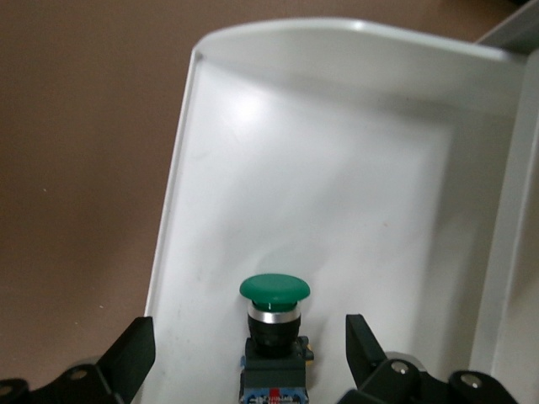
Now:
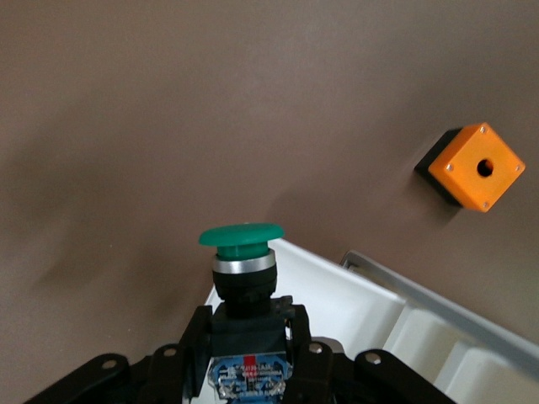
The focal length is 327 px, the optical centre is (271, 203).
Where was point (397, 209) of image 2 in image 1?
[440, 35]
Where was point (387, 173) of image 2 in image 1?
out of view
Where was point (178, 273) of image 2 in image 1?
[149, 207]
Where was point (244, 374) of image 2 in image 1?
moved
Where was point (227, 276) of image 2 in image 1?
moved
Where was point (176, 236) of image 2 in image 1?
[131, 153]
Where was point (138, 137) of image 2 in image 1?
[42, 27]
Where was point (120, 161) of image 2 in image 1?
[26, 67]
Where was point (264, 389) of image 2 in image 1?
moved
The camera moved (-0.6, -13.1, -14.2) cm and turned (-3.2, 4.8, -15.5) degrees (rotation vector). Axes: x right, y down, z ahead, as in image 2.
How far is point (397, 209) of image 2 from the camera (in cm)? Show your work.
Same point in image 1: (440, 35)
Lens distortion: small
Without the rotation = (440, 35) rotated by (3.2, -4.8, 15.5) degrees = (451, 67)
Disparity in y = 67 - 209 = -142 px
Pixels from centre = 67 - 203 = -136 px
Depth = (focal length * move down - pixels from centre * move ahead) / disparity = (327 * (-13.1) - (-136) * (-14.2)) / (-142) = (-4283.7 - 1931.2) / (-142) = -6214.9 / (-142) = 43.8 cm
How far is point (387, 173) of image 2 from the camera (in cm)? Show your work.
Same point in image 1: out of view, so can't triangulate
Depth by eye: about 42.6 cm
